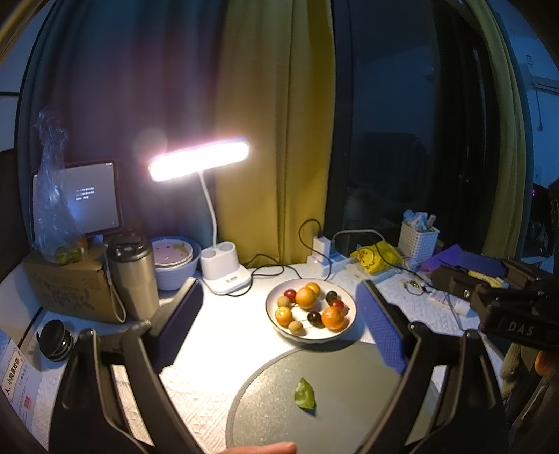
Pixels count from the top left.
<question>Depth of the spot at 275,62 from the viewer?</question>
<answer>The camera is 32.6 centimetres from the spot at 275,62.</answer>
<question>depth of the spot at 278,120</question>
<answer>Maybe 41.4 centimetres.</answer>
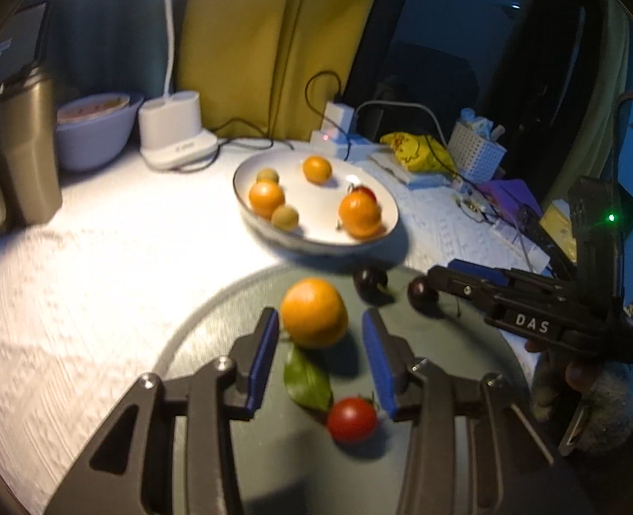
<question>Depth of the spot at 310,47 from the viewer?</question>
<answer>The camera is 28.8 centimetres from the spot at 310,47.</answer>
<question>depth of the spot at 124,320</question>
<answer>Maybe 13.9 centimetres.</answer>
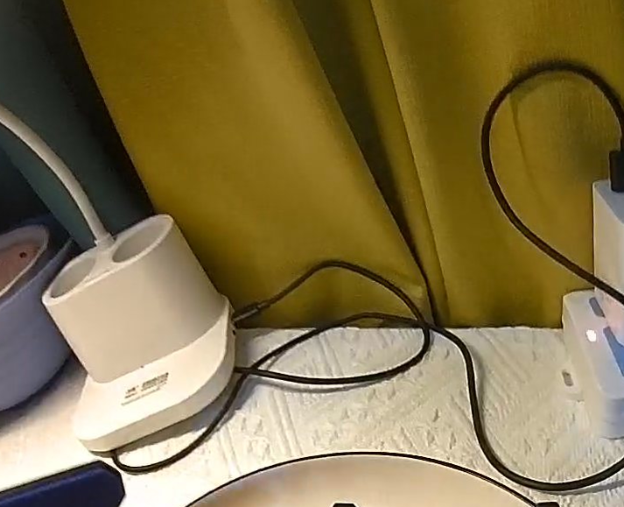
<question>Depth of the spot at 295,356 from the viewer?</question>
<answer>The camera is 29.0 centimetres from the spot at 295,356.</answer>
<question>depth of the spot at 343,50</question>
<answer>Maybe 21.8 centimetres.</answer>
